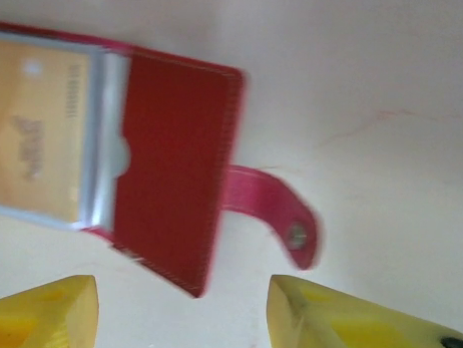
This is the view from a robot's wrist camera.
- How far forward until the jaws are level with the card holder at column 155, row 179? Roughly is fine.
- 9 centimetres
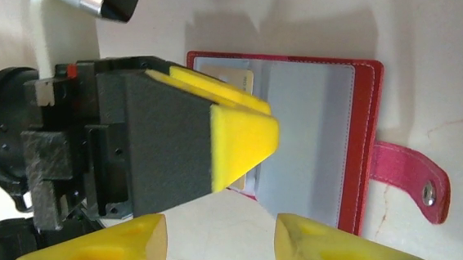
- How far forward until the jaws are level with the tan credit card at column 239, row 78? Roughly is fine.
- 14 centimetres
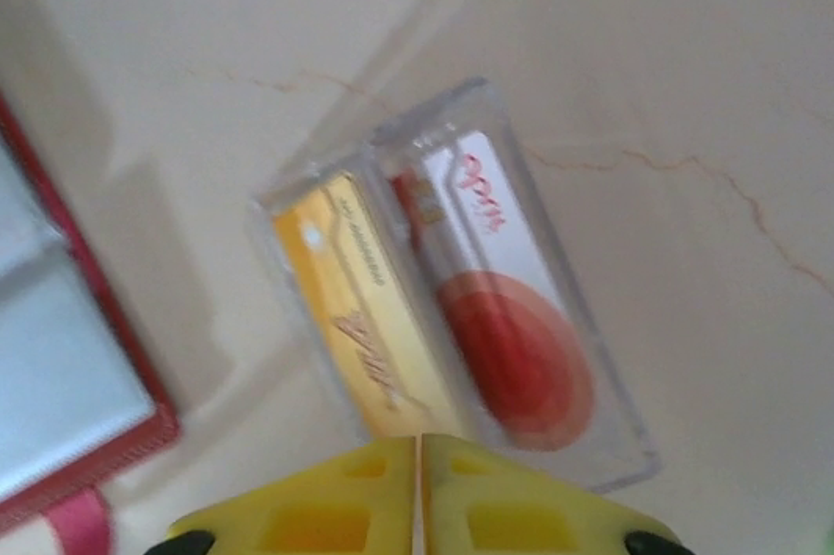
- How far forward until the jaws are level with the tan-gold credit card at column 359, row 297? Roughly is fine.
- 8 centimetres
